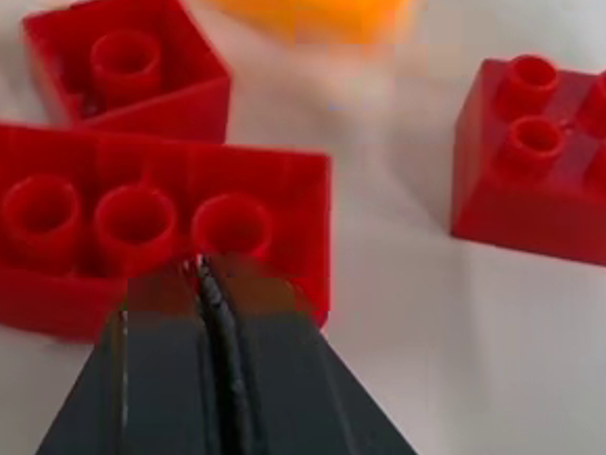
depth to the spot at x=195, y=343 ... 3 inches
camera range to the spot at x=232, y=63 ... 6 inches
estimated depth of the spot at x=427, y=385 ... 5 inches
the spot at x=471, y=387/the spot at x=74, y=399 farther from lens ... the spot at x=471, y=387
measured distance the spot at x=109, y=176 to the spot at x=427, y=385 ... 2 inches
